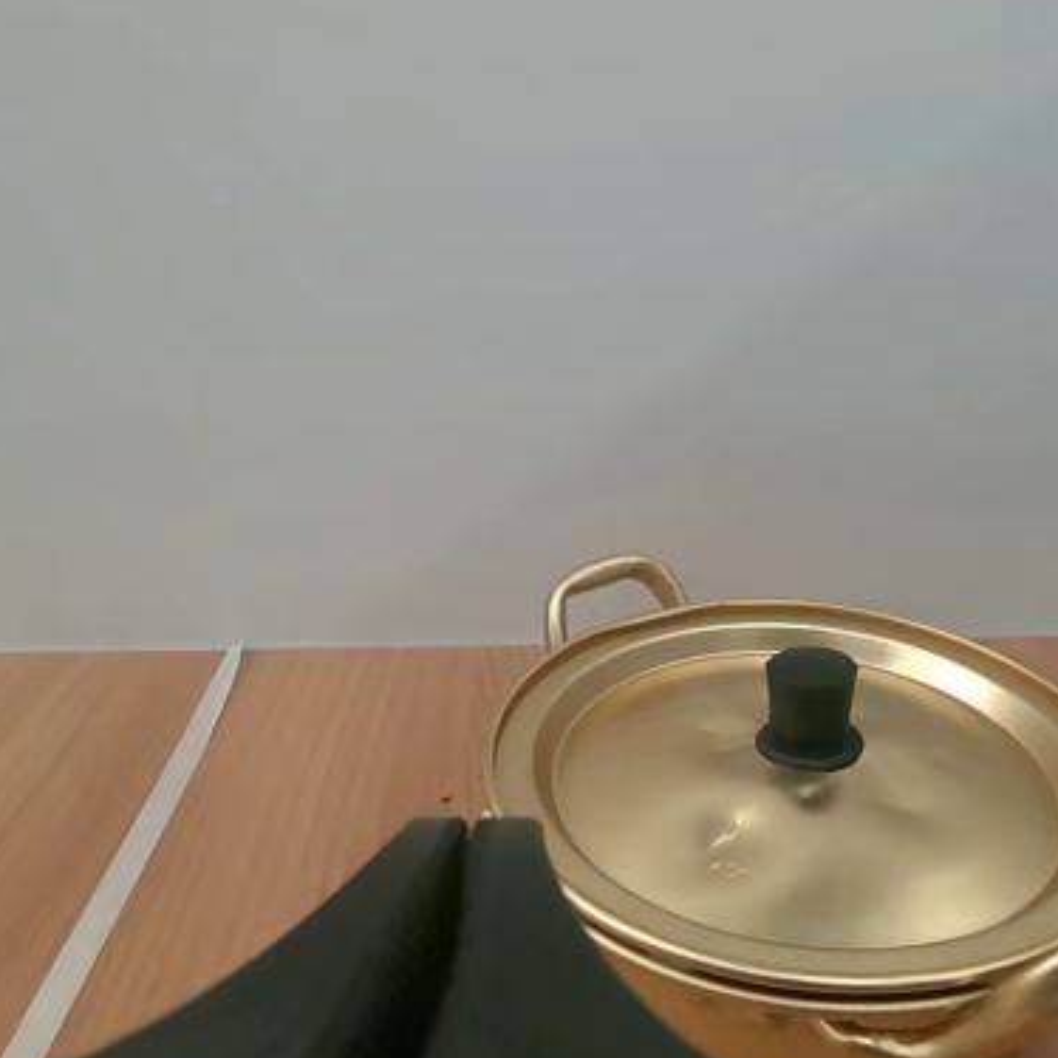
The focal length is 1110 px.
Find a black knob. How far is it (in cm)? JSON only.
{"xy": [813, 711], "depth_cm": 27.8}
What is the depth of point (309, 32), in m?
0.39
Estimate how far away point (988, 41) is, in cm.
39.7
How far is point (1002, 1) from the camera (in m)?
0.39
